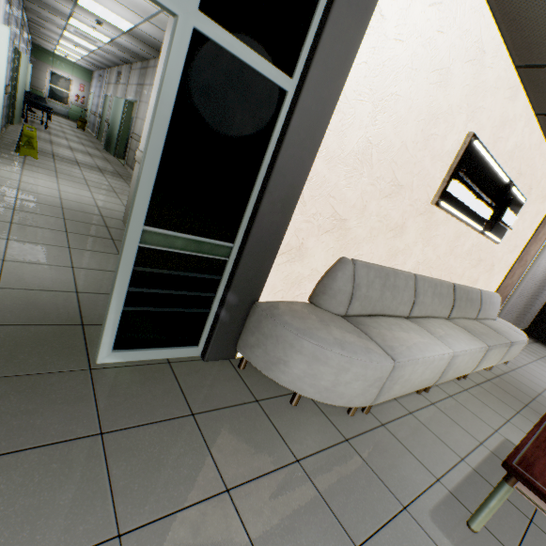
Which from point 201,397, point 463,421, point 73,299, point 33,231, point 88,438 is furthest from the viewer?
point 33,231

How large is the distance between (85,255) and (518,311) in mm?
9135

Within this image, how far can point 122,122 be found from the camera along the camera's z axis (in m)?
11.2

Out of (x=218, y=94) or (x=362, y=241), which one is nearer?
(x=218, y=94)

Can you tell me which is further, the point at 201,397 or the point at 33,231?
the point at 33,231

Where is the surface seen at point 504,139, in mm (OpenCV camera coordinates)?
(2678, -1538, 3445)

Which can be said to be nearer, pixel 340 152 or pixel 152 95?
pixel 340 152

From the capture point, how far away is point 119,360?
205cm

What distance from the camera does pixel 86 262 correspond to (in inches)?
125

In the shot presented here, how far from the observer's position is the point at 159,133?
5.21ft

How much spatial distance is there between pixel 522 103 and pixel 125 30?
8.30 m

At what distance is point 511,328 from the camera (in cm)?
560

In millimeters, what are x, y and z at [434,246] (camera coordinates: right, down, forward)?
(2012, -321, 3691)

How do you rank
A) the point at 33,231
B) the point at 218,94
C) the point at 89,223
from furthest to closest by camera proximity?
the point at 89,223 > the point at 33,231 > the point at 218,94

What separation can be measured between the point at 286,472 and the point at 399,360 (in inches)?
47.1

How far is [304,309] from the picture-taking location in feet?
7.97

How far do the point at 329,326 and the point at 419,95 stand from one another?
1.97 meters

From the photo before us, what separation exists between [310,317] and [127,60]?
12.9 meters

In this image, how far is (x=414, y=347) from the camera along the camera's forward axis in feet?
8.66

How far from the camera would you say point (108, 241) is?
12.8 feet

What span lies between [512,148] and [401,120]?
90.4 inches

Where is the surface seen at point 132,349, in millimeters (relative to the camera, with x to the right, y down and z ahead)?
(-967, 531, 2098)

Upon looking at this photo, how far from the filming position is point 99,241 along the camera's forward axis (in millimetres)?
3791
